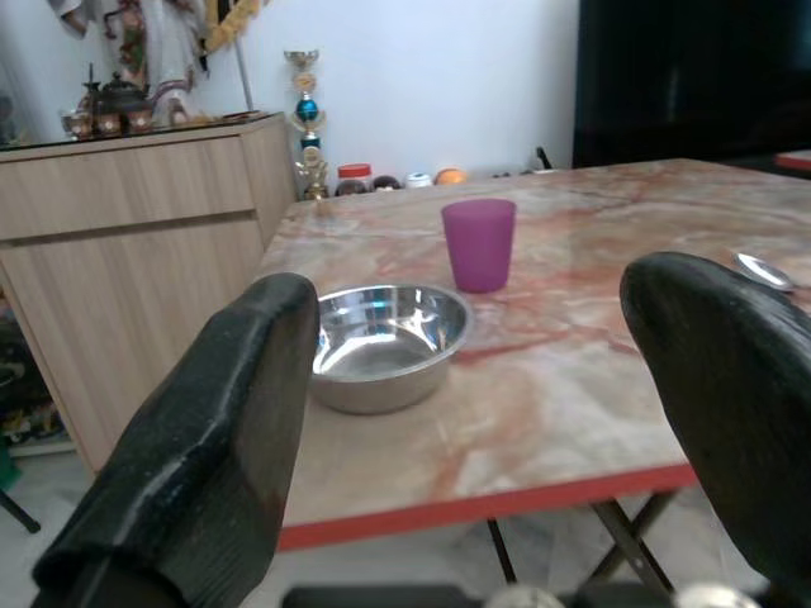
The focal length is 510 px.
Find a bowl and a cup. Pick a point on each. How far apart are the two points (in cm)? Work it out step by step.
Bowl: pixel (384, 343), depth: about 40.5 cm
Cup: pixel (477, 242), depth: about 47.7 cm
Gap in the image plane: about 12.1 cm
Depth gap = 47.7 - 40.5 = 7.2 cm
Straight-line distance = sqrt(gap in the image plane^2 + depth gap^2) = sqrt(12.1^2 + 7.2^2) = 14.1 cm
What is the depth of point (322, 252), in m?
0.69
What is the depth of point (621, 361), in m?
0.37
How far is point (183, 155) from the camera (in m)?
0.98
